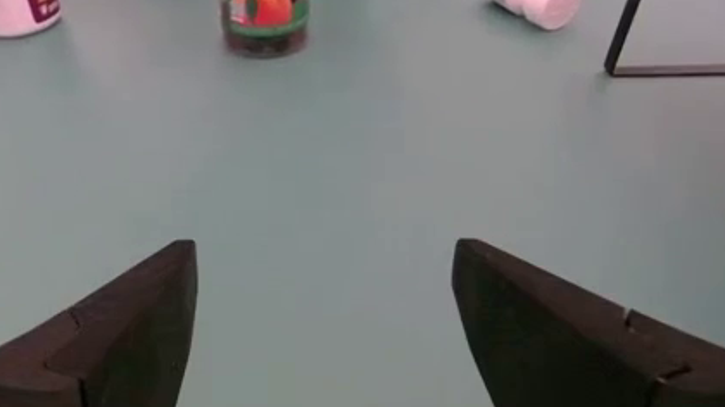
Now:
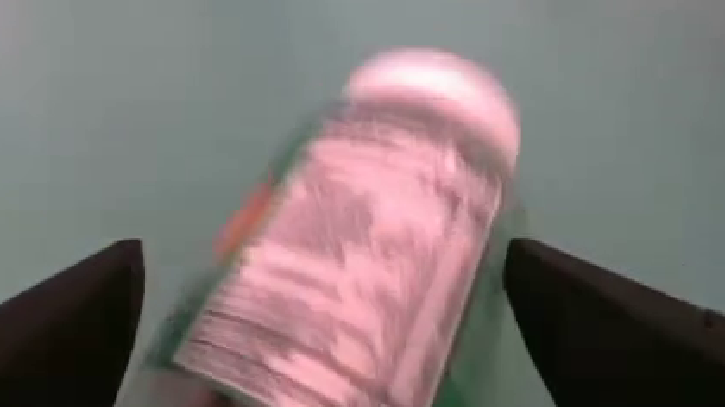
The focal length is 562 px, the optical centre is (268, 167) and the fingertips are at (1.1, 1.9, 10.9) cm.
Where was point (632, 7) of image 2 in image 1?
[632, 130]
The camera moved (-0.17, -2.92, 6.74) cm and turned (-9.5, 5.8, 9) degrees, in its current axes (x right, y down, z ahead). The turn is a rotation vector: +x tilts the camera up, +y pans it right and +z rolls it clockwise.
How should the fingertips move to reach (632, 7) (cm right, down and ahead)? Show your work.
Same point in image 1: (632, 130)
Lens distortion: small
Without the rotation = (632, 130) rotated by (9.5, -5.8, -9) degrees = (549, -12)
Parallax in x = 549 - 632 = -83 px
Pixels from centre = 549 - 268 = 281 px
Depth = (focal length * move right - pixels from centre * move ahead) / parallax = (562 * (-0.17) - 281 * 6.74) / (-83) = (-95.54 - 1893.94) / (-83) = -1989.48 / (-83) = 24.0 cm
Right of the camera: about 15.7 cm
Down from the camera: about -6.9 cm
Offset = (right, down, depth) - fingertips = (15.7, -6.9, 24.0) - (1.1, 1.9, 10.9) = (14.6, -8.8, 13.1) cm
Between the fingers? no
